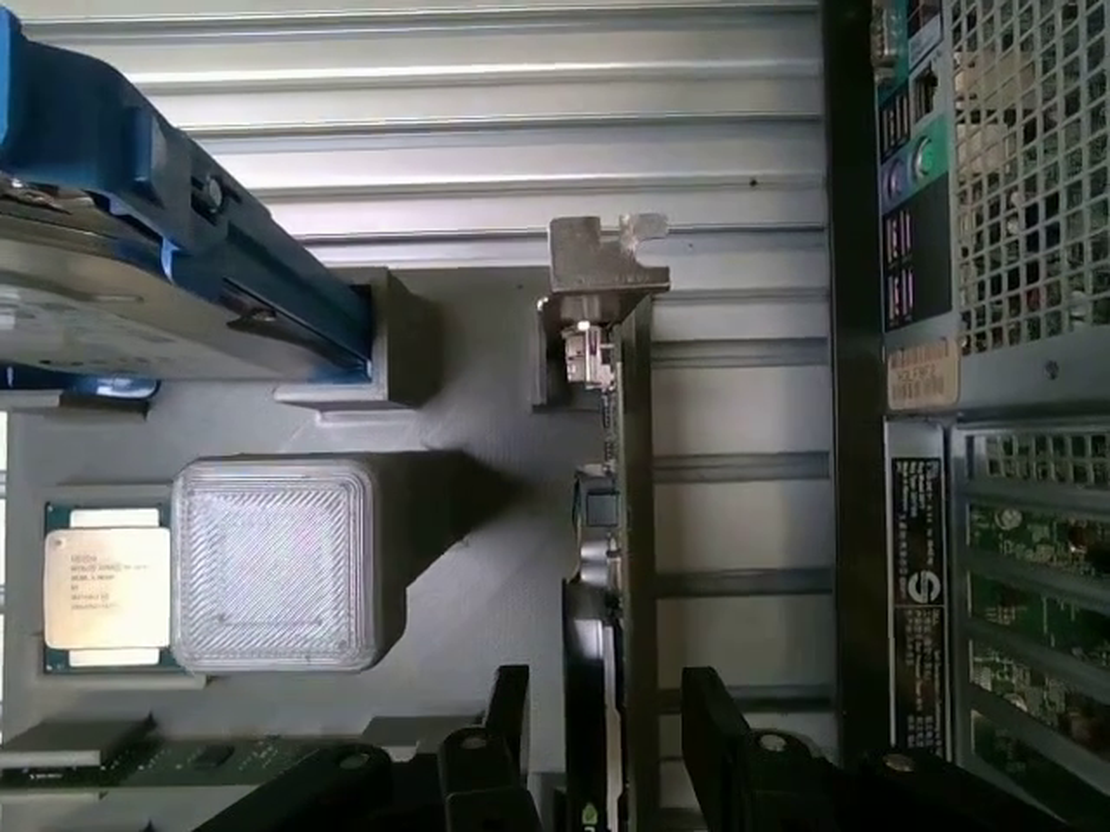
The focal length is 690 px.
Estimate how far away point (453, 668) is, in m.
0.225
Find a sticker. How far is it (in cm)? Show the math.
Position in the image: (923, 373)
Edges: (921, 345), (925, 407)
Size in the image = √((925 - 921)² + (407 - 345)²) = 62 px
Physical size ≈ 1.8 cm
Distance = focal length · physical size / size in the image = 690 · 1.8 / 62 = 20.0 cm
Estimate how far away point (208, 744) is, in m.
0.219
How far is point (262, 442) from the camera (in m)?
0.229
